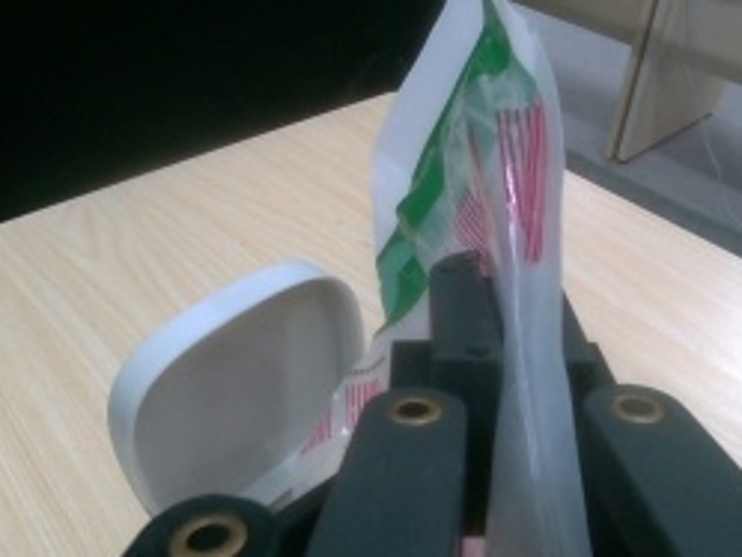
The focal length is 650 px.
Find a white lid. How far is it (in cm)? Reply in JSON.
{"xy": [230, 376], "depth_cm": 16.4}
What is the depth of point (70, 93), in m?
0.769
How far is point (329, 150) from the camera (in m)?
0.565
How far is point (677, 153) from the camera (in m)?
2.029
